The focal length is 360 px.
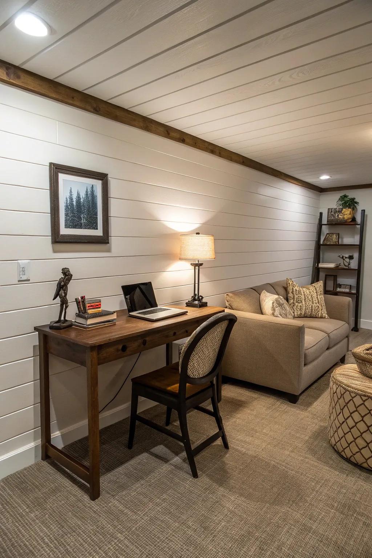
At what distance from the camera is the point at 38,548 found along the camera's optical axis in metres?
1.61

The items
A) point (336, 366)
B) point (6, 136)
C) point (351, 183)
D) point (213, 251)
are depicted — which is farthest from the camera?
point (351, 183)

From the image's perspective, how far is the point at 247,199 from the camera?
408 centimetres

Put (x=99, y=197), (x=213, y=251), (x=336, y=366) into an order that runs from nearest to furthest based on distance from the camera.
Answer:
(x=99, y=197) < (x=213, y=251) < (x=336, y=366)

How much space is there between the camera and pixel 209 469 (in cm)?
215

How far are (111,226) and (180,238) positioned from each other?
64cm

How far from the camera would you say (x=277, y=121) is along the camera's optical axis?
2.83 metres

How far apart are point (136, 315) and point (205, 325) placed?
2.25ft

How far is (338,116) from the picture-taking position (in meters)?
2.71

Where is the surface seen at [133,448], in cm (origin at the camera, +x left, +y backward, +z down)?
(34, -238, 111)

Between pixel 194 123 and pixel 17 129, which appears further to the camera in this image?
pixel 194 123

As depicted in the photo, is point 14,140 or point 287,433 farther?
point 287,433

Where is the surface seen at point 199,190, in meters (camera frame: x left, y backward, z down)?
(-0.13, -3.39, -0.83)

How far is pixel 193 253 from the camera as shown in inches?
116

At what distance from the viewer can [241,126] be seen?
2982 millimetres

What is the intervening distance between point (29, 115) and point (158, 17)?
3.18 ft

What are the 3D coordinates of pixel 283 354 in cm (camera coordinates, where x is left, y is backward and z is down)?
(-82, -303, 63)

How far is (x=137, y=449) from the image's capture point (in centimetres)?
237

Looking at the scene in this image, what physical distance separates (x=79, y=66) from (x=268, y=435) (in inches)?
103

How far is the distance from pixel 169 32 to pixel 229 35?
0.91 ft

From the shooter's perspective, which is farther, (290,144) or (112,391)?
(290,144)

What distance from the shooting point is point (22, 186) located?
2084 millimetres

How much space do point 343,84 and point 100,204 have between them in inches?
66.9
